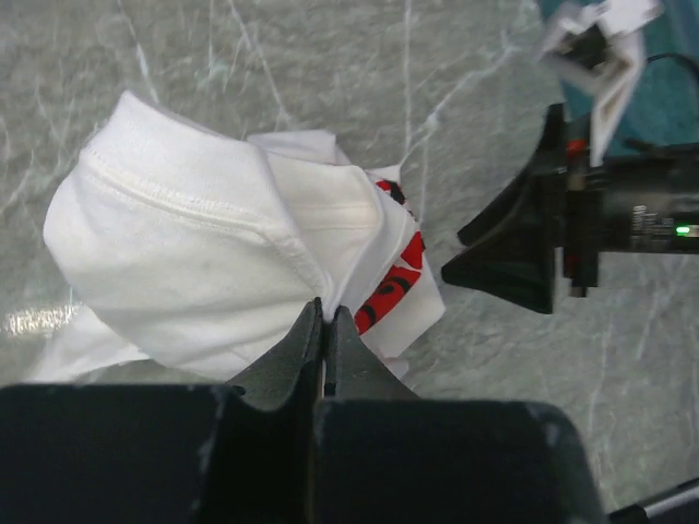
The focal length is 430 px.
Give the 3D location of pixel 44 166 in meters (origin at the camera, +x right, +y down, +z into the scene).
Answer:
(-0.257, -0.083, 0.357)

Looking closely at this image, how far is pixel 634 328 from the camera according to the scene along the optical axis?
0.47m

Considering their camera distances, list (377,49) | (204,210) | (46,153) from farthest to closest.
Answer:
(377,49)
(46,153)
(204,210)

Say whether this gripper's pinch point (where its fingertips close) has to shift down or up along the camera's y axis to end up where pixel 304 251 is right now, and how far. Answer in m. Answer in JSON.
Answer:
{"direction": "up", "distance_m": 0.022}

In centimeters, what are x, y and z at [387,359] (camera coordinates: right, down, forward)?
(3.6, 8.8, 39.7)

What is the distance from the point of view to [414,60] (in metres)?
0.45

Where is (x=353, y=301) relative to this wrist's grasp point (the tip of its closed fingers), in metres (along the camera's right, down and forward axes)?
(0.008, -0.004, 0.008)

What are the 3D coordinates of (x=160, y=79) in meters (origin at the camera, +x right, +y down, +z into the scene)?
(-0.172, -0.170, 0.389)

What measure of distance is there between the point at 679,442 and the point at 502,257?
37.8 centimetres

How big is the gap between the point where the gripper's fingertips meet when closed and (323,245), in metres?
0.03

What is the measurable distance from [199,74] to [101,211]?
0.979 feet

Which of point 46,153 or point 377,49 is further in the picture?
point 377,49

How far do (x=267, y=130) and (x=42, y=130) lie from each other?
19.0 centimetres

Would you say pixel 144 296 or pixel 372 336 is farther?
pixel 372 336

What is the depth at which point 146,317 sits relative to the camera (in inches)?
6.51

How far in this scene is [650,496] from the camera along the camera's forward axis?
44.3 centimetres

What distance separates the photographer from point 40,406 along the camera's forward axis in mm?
33

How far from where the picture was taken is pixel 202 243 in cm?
15.0

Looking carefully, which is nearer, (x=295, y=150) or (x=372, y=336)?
(x=295, y=150)

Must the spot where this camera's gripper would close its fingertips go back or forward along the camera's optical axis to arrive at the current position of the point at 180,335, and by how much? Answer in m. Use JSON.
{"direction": "forward", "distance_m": 0.020}

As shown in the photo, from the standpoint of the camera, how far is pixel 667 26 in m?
0.54

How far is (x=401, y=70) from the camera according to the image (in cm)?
44.6

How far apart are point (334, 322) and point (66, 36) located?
0.41 m

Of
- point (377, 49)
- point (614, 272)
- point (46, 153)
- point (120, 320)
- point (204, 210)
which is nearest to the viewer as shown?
point (204, 210)

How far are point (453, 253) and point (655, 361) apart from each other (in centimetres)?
26.5

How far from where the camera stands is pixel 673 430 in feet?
1.51

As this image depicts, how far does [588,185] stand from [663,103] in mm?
429
